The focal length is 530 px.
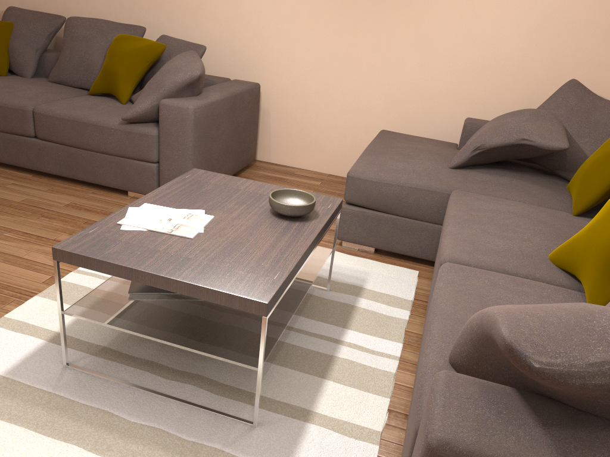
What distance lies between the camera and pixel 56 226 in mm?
3338

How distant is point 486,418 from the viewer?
43.0 inches

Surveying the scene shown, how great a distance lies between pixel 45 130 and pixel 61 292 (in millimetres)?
2267

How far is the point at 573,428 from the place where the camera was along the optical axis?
43.0 inches

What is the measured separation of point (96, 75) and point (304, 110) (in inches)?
69.9

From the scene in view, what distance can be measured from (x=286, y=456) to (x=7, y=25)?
4649mm

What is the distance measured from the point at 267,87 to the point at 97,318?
10.5 ft

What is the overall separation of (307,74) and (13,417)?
140 inches

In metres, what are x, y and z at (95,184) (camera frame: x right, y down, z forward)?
(-1.60, -0.33, 4.04)

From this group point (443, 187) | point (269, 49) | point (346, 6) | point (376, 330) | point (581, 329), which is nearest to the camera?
point (581, 329)

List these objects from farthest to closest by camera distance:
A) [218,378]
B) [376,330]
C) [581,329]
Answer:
1. [376,330]
2. [218,378]
3. [581,329]

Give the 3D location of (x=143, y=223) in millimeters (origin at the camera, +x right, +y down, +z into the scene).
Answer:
(-672, -21, 2205)

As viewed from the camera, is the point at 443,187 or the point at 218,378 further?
the point at 443,187

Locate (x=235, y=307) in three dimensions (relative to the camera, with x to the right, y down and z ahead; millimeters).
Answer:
(-239, 270, 1807)

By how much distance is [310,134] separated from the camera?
15.8 feet

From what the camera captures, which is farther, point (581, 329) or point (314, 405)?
point (314, 405)

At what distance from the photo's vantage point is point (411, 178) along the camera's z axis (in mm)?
3215

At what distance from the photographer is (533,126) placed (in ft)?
10.5

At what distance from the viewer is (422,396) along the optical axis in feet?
4.82

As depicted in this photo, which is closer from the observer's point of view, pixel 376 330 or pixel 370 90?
pixel 376 330

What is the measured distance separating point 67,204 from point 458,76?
3135mm

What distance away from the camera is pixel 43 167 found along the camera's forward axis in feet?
13.1

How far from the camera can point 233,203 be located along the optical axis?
2.52 m
